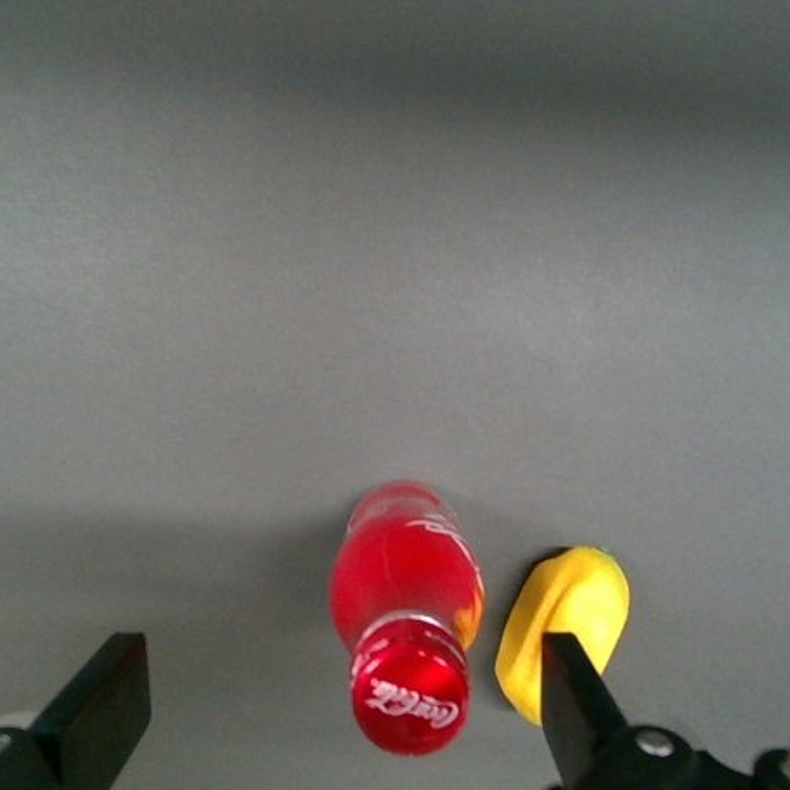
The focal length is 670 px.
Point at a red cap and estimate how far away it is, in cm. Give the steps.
Position in the image: (411, 666)
Edge pixels: (409, 615), (409, 754)
Apparent span = 754 - 615 = 139 px
Real span ≈ 3.0 cm
Depth = focal length × real span / apparent span = 670 × 3.0 / 139 = 14.5 cm
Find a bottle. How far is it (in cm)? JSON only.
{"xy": [407, 584], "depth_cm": 18.5}
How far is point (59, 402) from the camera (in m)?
0.33
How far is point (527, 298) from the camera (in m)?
0.33
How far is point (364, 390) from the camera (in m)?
0.33
